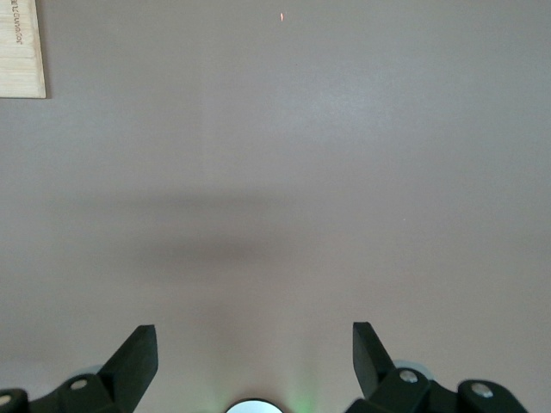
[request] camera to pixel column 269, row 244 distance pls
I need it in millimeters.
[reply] approximately 633 mm
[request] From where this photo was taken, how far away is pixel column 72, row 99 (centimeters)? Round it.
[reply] approximately 59 cm
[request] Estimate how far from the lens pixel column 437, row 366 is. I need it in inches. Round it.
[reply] approximately 26 in
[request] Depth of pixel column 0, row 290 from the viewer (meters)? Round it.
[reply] approximately 0.66 m
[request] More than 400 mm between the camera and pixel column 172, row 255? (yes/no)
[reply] yes
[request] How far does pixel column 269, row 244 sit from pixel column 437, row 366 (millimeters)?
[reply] approximately 428 mm
